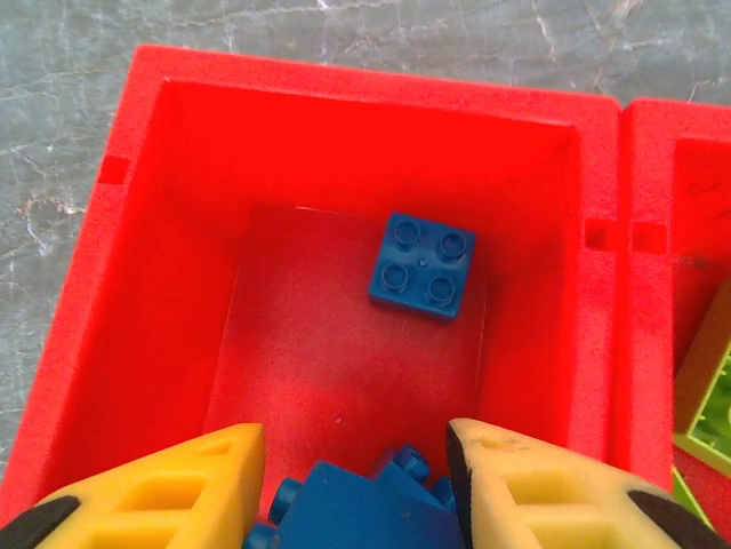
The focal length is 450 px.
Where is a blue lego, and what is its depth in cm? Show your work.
Pixel: (423, 263)
Opposite edges: (378, 255), (466, 277)
Size in the image = √((466 - 378)² + (277 - 255)²) = 91 px
Real size ≈ 3.1 cm
Distance = focal length · real size / size in the image = 450 · 3.1 / 91 = 15.3 cm
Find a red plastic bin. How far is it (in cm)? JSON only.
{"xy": [214, 308], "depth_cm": 15.7}
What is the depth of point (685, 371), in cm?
15.3
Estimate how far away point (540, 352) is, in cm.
10.7
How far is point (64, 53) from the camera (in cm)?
20.5
